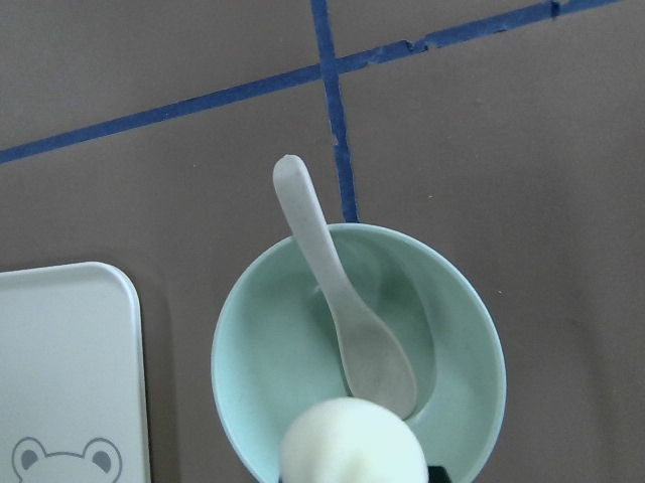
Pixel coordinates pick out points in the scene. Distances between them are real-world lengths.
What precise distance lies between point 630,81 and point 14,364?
426 mm

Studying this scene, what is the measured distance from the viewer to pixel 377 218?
0.884ft

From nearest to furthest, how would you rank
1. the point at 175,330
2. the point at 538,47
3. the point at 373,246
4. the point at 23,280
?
the point at 373,246
the point at 538,47
the point at 175,330
the point at 23,280

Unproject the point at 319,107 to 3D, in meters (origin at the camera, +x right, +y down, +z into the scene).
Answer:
(-0.002, -0.081, 0.282)

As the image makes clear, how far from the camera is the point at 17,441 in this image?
0.327 metres

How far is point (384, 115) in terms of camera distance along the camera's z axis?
27.1cm

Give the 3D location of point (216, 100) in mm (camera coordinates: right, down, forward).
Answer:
(-70, -91, 302)

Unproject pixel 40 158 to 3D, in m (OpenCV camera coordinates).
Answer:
(-0.207, -0.060, 0.340)

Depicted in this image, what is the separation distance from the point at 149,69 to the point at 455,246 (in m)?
0.233

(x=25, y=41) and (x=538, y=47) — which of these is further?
(x=25, y=41)

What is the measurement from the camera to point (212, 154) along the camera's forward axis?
301 mm

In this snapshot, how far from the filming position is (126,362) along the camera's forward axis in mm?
307

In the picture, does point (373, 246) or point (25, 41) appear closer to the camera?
point (373, 246)

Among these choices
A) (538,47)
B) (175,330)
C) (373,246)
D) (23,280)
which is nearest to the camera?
(373,246)

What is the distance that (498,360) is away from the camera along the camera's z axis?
214 mm

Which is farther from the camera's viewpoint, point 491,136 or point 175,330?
point 175,330

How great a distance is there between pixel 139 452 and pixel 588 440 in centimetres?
26.3

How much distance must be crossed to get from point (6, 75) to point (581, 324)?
42.6 cm

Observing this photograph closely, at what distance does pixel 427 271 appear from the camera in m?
0.223

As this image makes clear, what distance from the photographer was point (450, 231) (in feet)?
0.846

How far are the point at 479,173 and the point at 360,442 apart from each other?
0.516ft

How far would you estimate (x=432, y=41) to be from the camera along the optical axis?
0.265 meters

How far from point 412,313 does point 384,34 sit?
162 mm
